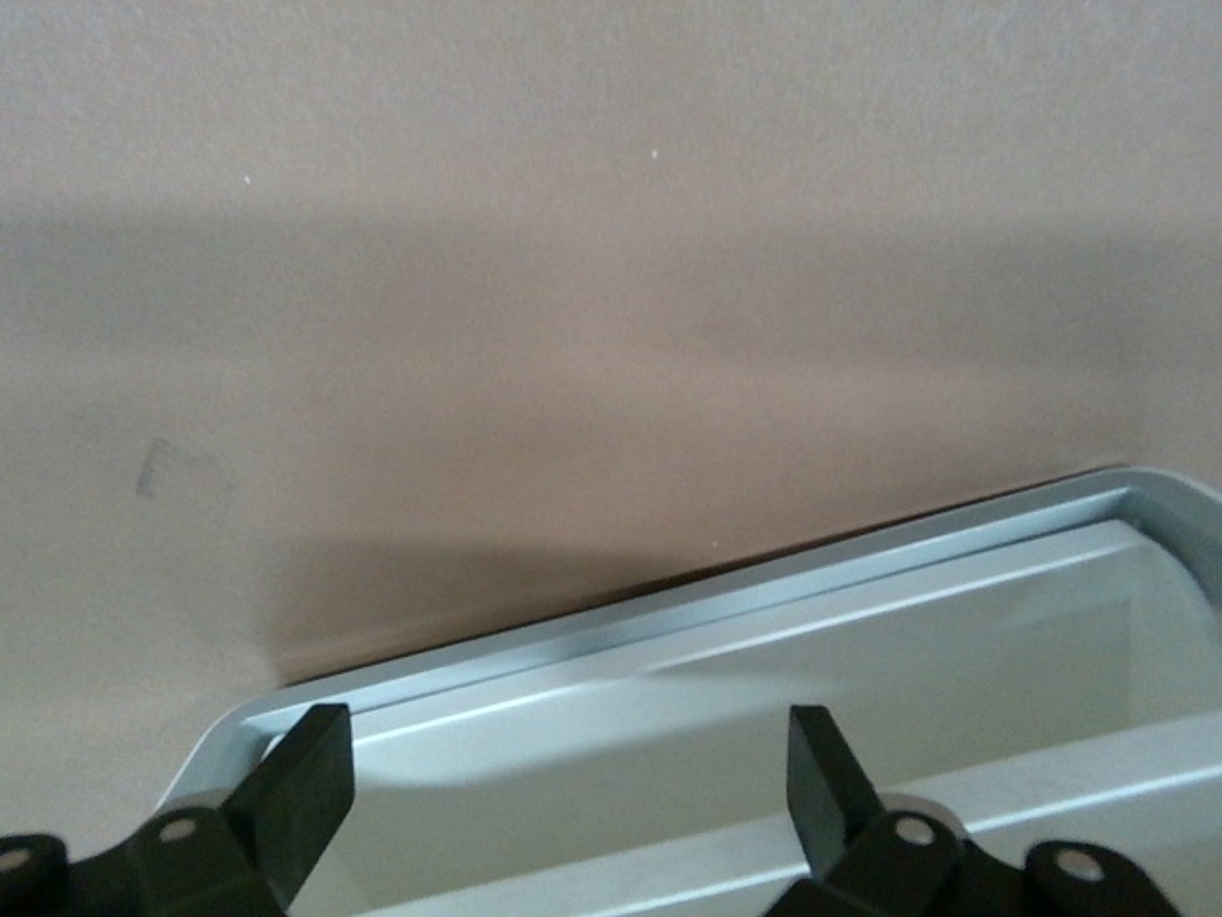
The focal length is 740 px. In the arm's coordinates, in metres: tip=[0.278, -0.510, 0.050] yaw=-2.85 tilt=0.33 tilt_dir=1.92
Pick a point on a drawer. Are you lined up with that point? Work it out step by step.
Drawer: pixel (669, 621)
Going straight down, the gripper lands at: (576, 618)
Gap right in the image ≈ 0.026 m
Gap up in the image ≈ -0.001 m
Image right, in the arm's axes = (cos(yaw), sin(yaw)) = (cos(-2.85), sin(-2.85)) = (-0.958, -0.287)
Image up, in the arm's axes = (-sin(yaw), cos(yaw)) = (0.287, -0.958)
Move = gap right × image right + gap up × image up = 0.026 × (-0.958, -0.287) + (-0.001) × (0.287, -0.958) = (-0.025, -0.007) m
Target = tip + move = (0.278, -0.510) + (-0.025, -0.007) = (0.253, -0.517) m
Length of the move = √((-0.025)² + (-0.007)²) = 0.026 m
Lined up (within 0.02 m)? 0.026 ≥ 0.02, so no
